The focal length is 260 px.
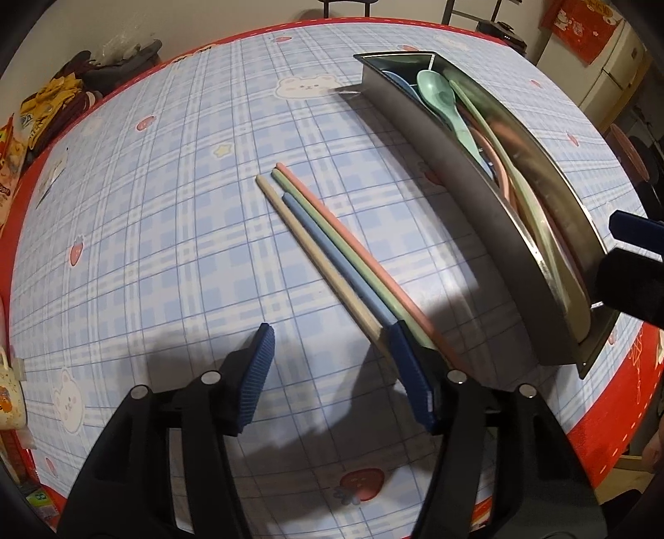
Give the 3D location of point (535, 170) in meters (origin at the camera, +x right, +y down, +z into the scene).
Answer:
(0.165, -0.078, 0.148)

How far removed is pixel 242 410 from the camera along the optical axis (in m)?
0.066

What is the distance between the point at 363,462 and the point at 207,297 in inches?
5.10

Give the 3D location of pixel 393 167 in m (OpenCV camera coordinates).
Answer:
(0.043, -0.070, 0.169)

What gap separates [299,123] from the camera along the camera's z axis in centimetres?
18.4

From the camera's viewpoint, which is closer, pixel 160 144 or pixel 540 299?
pixel 540 299

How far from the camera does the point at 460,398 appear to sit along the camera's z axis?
6.3 cm

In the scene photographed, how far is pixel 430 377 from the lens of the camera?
7.6 cm

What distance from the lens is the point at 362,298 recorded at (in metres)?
0.139

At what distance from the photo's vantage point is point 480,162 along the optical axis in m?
0.143

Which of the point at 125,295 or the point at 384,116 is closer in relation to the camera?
the point at 125,295

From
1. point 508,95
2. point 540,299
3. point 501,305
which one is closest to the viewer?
point 540,299

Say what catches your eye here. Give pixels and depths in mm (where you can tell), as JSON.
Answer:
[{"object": "blue checked tablecloth", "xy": [165, 228], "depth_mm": 153}, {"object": "cream mug", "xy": [8, 393]}]

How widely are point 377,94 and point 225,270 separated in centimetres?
18.2

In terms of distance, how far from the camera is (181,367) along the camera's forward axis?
0.404 ft

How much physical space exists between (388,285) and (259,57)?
321 mm

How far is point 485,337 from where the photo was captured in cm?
12.9

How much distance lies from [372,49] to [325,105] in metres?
0.164
